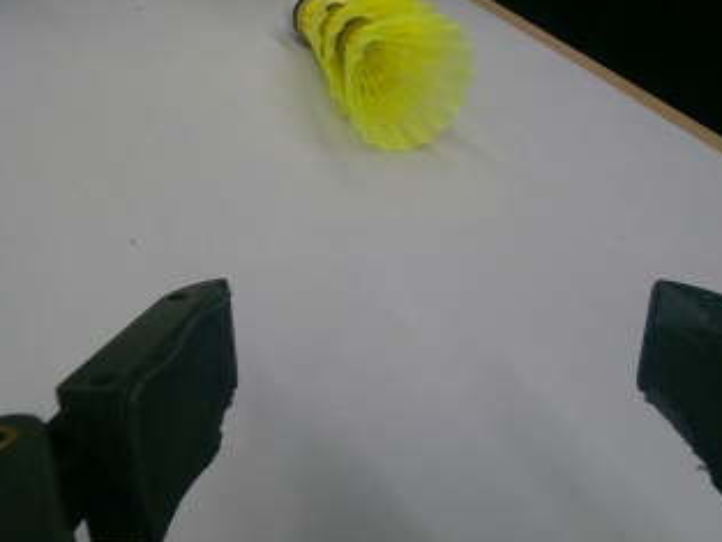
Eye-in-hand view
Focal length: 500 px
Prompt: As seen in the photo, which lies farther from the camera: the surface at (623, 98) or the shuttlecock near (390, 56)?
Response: surface at (623, 98)

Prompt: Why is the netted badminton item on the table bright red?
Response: It isn't red; it is bright yellow.

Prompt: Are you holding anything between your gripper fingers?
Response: No, nothing.

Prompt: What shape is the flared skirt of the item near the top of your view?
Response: Roughly a cone

